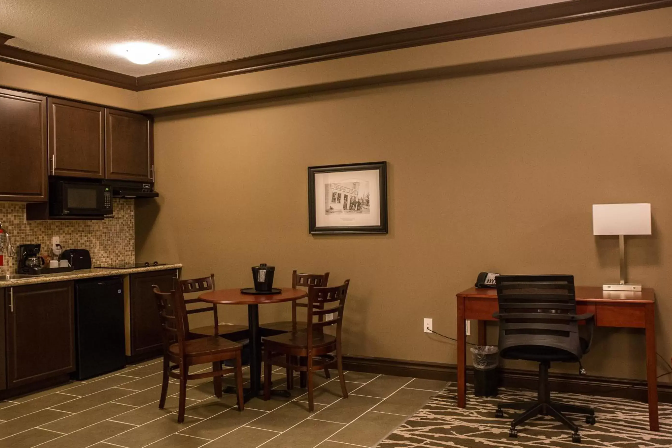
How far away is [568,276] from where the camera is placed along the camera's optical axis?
3343mm

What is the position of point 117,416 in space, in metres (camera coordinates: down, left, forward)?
(1.29, 1.46, 3.85)

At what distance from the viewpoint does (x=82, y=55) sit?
4.99 metres

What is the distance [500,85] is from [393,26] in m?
0.94

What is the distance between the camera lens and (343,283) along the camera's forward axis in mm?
5057

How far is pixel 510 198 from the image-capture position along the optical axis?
4.39 metres

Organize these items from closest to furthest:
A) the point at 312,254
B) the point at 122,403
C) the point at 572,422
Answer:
the point at 572,422 → the point at 122,403 → the point at 312,254

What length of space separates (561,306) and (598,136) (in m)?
1.45

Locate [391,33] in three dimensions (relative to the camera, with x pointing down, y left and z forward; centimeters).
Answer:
(-151, -44, 455)

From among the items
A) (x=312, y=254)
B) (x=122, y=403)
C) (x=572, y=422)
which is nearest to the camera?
(x=572, y=422)

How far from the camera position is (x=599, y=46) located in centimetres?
388

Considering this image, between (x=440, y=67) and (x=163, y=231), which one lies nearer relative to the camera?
(x=440, y=67)

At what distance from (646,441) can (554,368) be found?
41.1 inches

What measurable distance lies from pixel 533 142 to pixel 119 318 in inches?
149

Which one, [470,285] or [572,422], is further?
[470,285]

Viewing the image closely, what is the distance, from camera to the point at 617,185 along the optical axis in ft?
13.3

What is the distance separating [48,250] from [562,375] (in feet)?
14.7

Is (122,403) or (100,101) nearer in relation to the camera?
(122,403)

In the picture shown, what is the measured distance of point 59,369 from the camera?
15.2 ft

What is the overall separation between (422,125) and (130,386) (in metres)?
3.16

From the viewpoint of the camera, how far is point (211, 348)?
3.86 meters

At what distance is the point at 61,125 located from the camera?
5.04 meters

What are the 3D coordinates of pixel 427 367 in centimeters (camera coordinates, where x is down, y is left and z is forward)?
(116, -74, 466)
